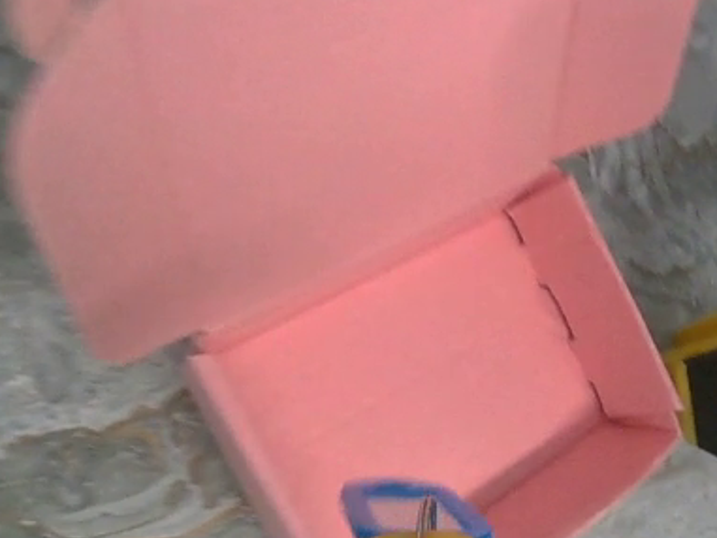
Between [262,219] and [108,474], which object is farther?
[108,474]

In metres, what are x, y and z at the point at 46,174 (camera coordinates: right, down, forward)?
(-0.062, -0.019, 0.151)

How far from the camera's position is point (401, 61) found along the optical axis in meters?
0.20

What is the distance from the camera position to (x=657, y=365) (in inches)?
10.64

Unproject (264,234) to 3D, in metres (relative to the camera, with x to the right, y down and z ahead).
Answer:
(-0.025, -0.009, 0.203)

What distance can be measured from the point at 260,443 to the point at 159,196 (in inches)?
4.33

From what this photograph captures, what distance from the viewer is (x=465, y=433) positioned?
0.28 meters

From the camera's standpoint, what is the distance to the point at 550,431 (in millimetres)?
293

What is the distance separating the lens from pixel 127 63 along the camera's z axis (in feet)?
0.49

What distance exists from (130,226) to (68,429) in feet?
0.31

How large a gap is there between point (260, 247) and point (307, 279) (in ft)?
0.08

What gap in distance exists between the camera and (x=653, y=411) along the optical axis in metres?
0.28

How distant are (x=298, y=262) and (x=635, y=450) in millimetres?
154

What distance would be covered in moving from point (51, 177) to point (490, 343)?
0.608 ft

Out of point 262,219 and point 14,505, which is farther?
point 14,505

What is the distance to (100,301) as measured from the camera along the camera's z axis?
0.18 metres

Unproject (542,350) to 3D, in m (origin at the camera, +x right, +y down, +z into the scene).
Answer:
(0.076, 0.034, 0.299)

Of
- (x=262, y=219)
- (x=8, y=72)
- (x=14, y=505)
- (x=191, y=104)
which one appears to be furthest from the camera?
(x=8, y=72)

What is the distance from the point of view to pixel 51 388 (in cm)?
23.4

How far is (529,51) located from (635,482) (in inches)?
6.13

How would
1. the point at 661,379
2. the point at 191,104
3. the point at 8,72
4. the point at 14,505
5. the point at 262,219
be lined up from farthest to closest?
the point at 661,379 → the point at 8,72 → the point at 14,505 → the point at 262,219 → the point at 191,104

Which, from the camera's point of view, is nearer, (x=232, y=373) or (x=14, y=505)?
(x=14, y=505)

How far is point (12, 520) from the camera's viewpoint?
0.731 feet
